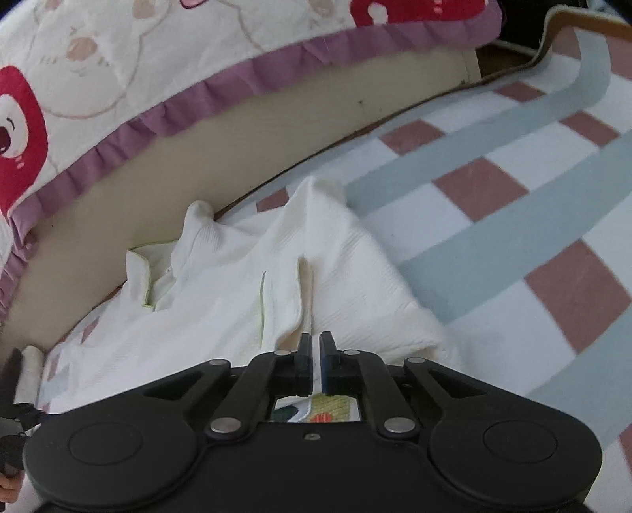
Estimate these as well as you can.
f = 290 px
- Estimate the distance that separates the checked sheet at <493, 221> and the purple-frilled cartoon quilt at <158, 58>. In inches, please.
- approx. 14.7 in
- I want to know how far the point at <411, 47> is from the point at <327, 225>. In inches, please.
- approx. 11.1 in
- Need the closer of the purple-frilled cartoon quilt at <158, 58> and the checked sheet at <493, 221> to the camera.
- the checked sheet
